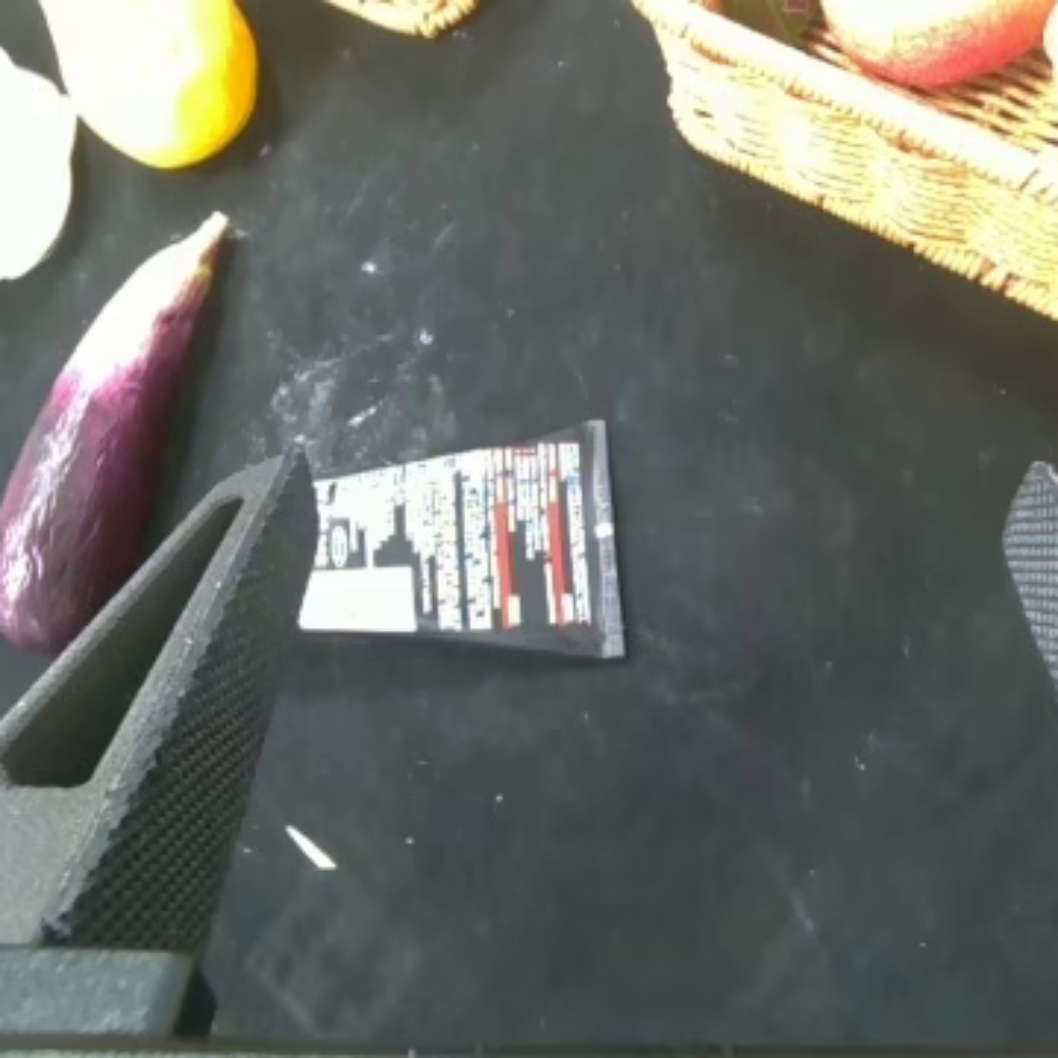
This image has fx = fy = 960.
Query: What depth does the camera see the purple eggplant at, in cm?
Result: 33.0 cm
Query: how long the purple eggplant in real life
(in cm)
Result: 14.4 cm
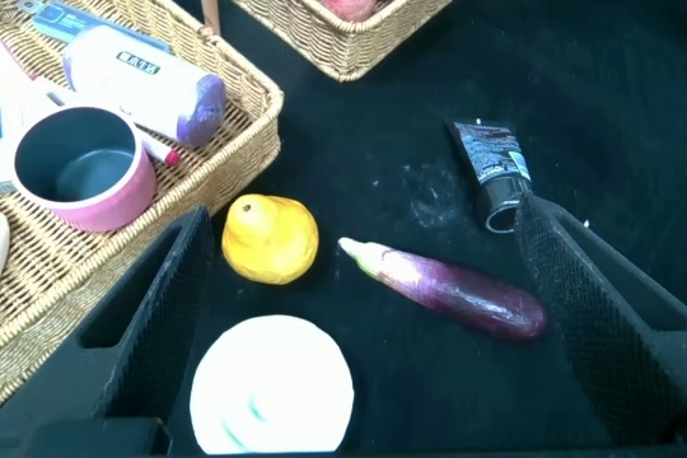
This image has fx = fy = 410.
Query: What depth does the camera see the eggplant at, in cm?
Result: 31.4 cm
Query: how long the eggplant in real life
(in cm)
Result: 17.1 cm
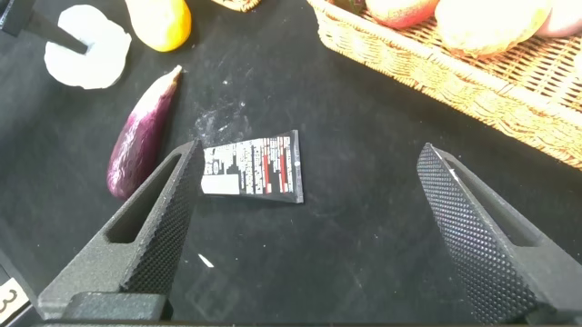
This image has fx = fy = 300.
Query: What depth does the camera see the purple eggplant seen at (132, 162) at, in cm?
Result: 33.1 cm
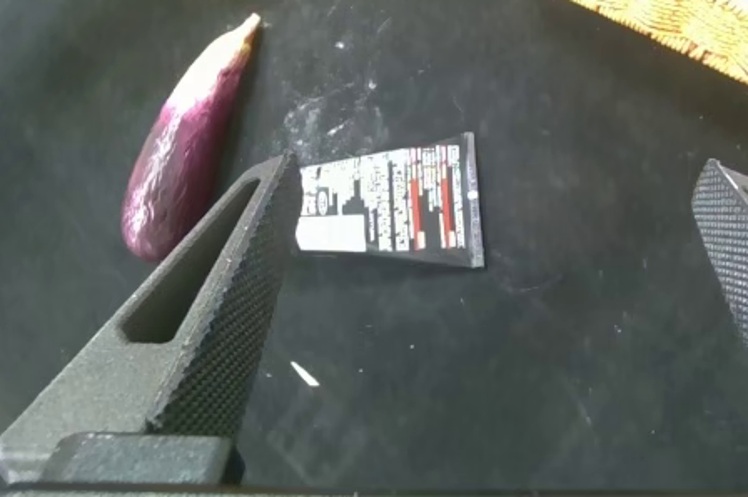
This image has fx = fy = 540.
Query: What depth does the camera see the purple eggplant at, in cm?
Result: 33.0 cm
